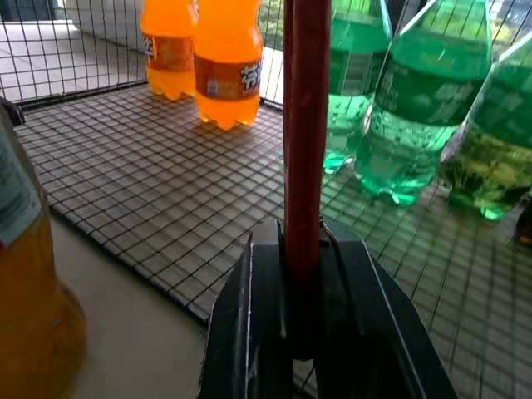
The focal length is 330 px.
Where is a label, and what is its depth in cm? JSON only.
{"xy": [231, 82], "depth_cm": 29.0}
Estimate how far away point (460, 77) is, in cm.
20.3
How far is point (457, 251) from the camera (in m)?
0.233
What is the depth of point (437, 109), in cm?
21.3
